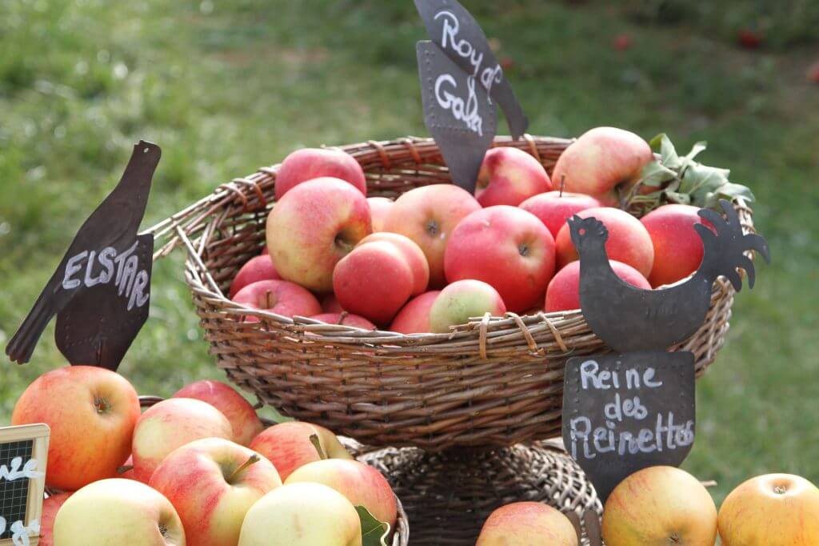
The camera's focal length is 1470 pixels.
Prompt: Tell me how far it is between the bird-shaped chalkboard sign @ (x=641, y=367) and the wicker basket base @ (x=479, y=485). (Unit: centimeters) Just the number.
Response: 22.5

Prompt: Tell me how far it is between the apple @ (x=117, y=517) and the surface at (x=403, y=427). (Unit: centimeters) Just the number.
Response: 22.4

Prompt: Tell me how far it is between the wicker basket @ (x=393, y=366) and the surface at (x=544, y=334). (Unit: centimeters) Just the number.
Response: 10.0

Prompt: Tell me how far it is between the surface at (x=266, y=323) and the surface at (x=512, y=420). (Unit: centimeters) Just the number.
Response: 17.5

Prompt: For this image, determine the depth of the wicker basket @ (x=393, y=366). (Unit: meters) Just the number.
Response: 0.952

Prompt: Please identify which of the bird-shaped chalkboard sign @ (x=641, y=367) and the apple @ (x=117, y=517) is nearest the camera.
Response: apple

